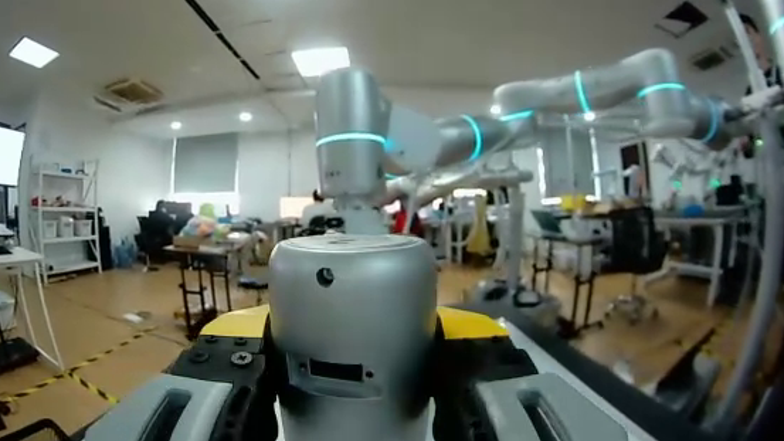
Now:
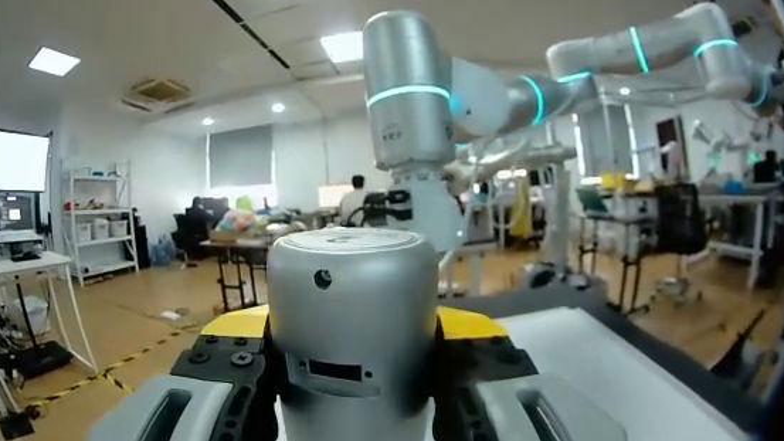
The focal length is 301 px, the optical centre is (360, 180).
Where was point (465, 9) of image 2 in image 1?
[435, 32]
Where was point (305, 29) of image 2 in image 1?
[278, 42]
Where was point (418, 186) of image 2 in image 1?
[352, 215]
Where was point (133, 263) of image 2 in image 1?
[97, 263]
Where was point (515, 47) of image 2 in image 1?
[481, 71]
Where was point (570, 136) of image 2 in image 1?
[530, 158]
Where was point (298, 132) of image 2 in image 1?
[263, 142]
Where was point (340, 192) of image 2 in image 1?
[301, 204]
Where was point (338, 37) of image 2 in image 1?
[309, 52]
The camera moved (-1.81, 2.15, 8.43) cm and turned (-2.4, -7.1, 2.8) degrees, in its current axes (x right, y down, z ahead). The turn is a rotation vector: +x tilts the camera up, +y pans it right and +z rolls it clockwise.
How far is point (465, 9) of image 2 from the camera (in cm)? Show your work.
In image 1: (435, 32)
Lens distortion: too large to triangulate
Depth by eye ≈ 238.0 cm
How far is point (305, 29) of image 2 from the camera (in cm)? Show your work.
In image 1: (278, 42)
Lens distortion: too large to triangulate
Depth by eye ≈ 265.0 cm
